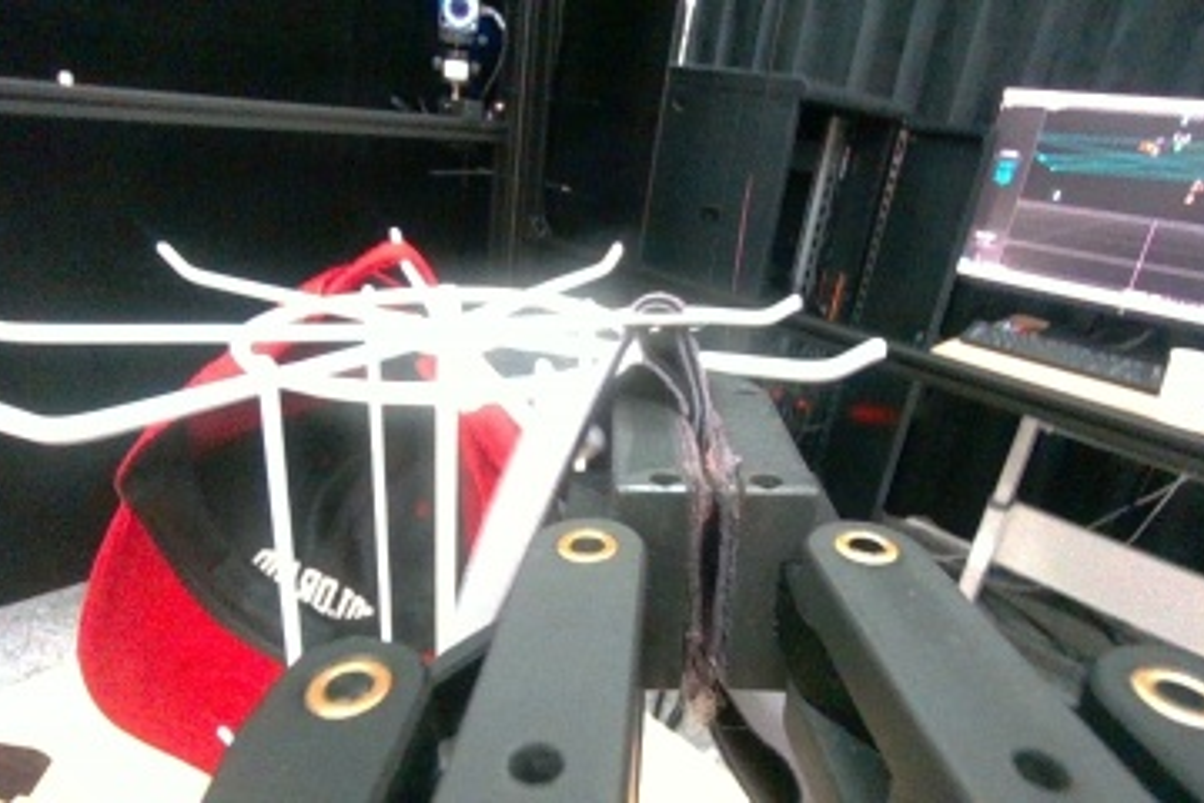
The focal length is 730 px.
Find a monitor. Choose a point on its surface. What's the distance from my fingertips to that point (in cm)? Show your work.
Where the fingertips would meet: at (668, 443), depth: about 11.2 cm
Monitor: at (1152, 192), depth: about 124.0 cm
Forward = object depth - fingertip depth = 124.0 - 11.2 = 112.8 cm
Right of the fingertips: about 92.2 cm
Down from the fingertips: about -36.5 cm
Distance = sqrt(forward^2 + right^2 + down^2) = sqrt(112.8^2 + 92.2^2 + (-36.5)^2) = 150.2 cm
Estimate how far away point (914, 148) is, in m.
1.804
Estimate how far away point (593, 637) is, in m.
0.060
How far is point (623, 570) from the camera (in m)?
0.069
